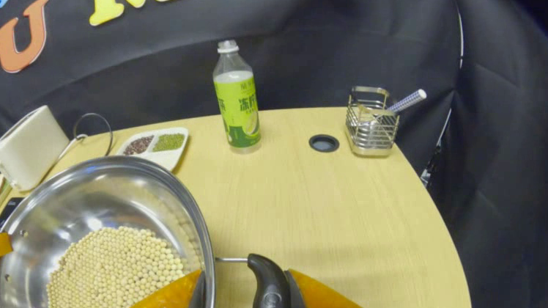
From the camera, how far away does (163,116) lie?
66.2 centimetres

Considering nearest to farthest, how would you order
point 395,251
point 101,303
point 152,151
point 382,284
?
point 101,303 → point 382,284 → point 395,251 → point 152,151

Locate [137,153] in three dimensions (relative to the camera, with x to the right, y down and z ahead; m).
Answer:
(-0.276, -0.008, 0.425)

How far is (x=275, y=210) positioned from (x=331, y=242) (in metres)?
0.090

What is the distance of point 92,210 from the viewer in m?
0.210

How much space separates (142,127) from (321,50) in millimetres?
528

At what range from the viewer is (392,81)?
635mm

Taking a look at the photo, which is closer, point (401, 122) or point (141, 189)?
point (141, 189)

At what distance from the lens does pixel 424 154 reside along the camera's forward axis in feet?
2.616

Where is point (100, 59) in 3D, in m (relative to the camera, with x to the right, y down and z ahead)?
(-0.491, -0.344, 0.507)

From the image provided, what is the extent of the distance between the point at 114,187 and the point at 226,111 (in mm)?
218

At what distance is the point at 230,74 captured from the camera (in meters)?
0.334

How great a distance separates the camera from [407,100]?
31.4 cm

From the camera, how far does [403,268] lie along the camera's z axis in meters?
0.222

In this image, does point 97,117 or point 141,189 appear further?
point 97,117

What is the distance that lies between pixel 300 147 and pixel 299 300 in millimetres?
348

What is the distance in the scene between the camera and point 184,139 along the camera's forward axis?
17.73 inches

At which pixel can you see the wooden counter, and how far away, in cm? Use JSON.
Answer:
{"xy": [343, 221], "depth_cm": 28.8}
